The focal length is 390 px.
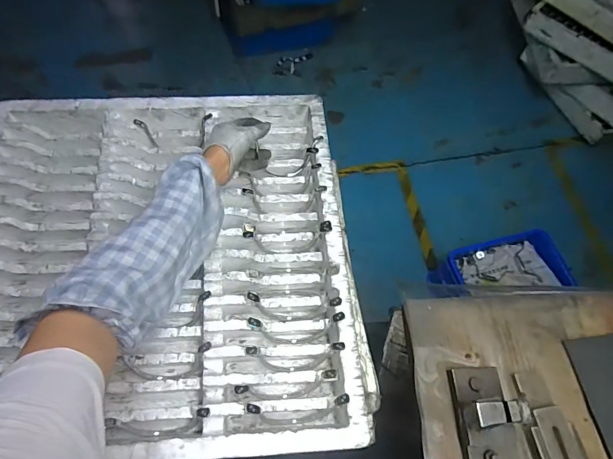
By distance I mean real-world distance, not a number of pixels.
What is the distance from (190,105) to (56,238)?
0.308m

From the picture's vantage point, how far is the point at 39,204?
1.909ft

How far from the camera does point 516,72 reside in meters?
2.039

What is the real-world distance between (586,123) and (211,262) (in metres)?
1.917

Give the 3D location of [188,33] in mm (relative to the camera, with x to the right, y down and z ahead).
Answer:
(-624, -1019, 2025)

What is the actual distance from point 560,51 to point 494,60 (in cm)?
44.5

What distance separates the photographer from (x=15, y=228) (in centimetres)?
55.6

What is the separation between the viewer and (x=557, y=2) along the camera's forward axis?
5.261 ft

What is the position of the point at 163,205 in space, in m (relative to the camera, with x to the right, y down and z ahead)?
(-0.167, -0.028, 0.441)

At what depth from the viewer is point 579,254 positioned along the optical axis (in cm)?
146.9

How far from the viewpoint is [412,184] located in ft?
5.523

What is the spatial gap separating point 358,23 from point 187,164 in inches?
78.41

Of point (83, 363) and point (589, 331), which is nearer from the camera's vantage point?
point (83, 363)

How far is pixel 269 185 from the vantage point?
66.0cm

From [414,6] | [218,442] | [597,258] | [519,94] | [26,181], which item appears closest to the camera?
[218,442]

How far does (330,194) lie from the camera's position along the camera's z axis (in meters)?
0.613

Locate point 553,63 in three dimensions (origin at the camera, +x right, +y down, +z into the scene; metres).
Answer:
(0.990, -0.671, 1.694)

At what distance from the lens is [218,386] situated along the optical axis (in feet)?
1.570

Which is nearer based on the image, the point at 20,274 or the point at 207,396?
the point at 207,396

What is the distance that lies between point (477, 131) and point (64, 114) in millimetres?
1704

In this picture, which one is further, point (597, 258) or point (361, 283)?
point (597, 258)

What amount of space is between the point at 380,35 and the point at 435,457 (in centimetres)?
209.9

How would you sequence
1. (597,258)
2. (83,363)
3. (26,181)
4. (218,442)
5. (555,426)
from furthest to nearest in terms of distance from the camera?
(597,258), (26,181), (555,426), (218,442), (83,363)
